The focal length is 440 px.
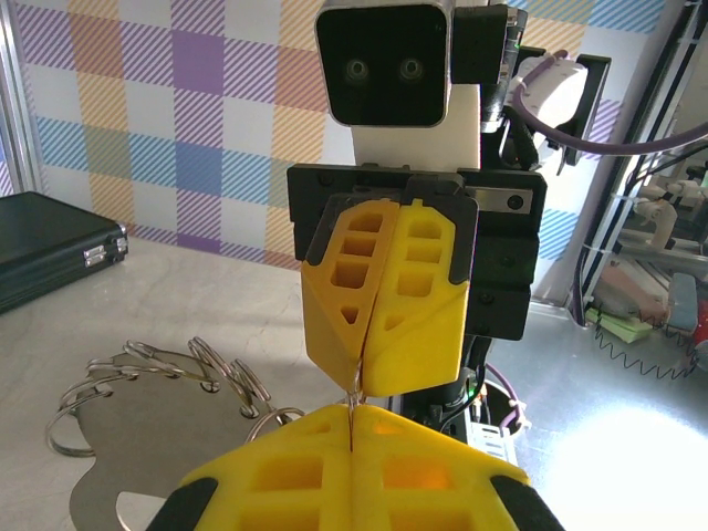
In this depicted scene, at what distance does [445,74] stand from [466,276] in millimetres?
66

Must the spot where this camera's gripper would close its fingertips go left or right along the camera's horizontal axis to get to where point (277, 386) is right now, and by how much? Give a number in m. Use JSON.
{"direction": "left", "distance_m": 0.081}

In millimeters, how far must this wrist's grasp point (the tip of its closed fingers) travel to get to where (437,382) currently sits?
37

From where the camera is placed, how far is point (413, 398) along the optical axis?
18.40 inches

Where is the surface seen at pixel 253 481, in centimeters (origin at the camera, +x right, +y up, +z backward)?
(-1.5, -3.3, -6.7)

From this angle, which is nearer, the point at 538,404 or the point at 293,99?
the point at 538,404

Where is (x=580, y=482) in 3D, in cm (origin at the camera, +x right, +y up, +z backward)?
(23.4, -21.7, -43.2)

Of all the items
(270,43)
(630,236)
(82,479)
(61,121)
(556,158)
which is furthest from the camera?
(630,236)

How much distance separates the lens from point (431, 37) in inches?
5.09

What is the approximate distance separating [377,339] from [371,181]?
0.08 meters

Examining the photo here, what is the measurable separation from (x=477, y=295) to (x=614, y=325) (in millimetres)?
640

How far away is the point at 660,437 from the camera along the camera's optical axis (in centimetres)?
50.4

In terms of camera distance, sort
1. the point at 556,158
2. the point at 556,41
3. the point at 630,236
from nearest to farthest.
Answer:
the point at 556,158, the point at 556,41, the point at 630,236

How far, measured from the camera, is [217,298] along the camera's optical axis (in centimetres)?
63.5

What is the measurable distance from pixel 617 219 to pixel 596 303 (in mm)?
145

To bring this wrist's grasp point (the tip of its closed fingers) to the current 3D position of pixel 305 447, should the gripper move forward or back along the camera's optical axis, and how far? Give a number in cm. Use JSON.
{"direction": "back", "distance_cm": 2.0}

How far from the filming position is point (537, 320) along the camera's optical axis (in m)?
0.71

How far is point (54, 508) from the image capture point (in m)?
0.34

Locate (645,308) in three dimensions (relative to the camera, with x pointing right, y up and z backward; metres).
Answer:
(0.510, -0.070, -0.736)

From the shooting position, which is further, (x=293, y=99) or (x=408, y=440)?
(x=293, y=99)

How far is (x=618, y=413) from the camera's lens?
20.87 inches

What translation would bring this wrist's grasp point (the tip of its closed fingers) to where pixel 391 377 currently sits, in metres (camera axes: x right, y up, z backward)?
(0.010, 0.007, -0.018)

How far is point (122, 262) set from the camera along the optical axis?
2.232ft

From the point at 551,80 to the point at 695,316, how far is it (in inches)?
21.64

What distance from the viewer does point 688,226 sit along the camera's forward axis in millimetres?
1104

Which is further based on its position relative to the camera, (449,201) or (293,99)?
(293,99)

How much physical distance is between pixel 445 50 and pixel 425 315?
8.2 centimetres
